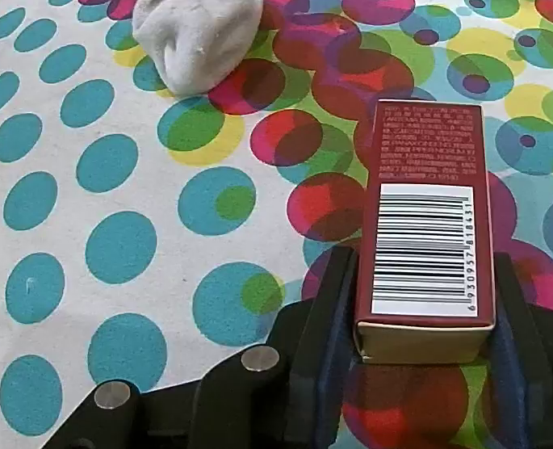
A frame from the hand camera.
**Question:** am i right that the surface at 408,397 is further from camera than the surface at 364,10
Return a boolean.
**Answer:** False

**Question:** what is distance of the surface at 198,159 to the camera
**Answer:** About 16.2 centimetres.

**Question:** hey which is further back, the surface at 278,129 or the surface at 70,367
**Answer:** The surface at 278,129.

**Question:** If you stretched a string from the surface at 186,89 straight to the surface at 198,159, how long would it be?
**Answer:** About 2.6 centimetres.

**Question:** What's the depth of the surface at 186,89 in this frame?
**Answer:** About 16.7 centimetres.

**Question:** How much distance separates the camera from the surface at 165,221?
**Answer:** About 15.2 centimetres.

